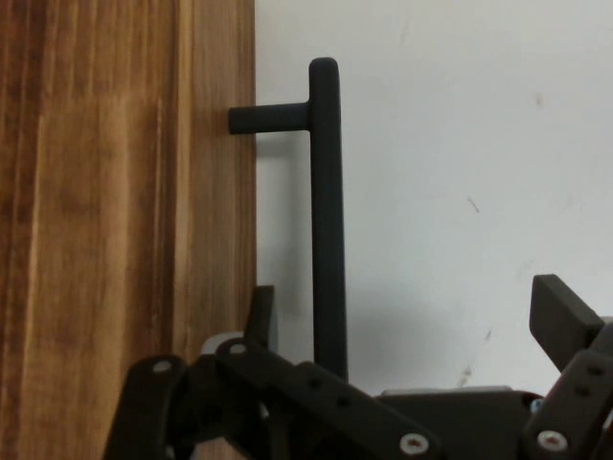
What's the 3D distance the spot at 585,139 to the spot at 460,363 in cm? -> 14.1
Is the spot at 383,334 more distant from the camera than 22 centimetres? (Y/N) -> Y.
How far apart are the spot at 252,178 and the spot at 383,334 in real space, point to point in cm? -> 11.6
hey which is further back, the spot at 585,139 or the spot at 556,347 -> spot at 585,139
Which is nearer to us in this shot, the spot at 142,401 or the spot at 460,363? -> spot at 142,401
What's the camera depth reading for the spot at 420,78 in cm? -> 34.3
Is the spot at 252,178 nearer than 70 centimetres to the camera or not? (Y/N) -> Y.
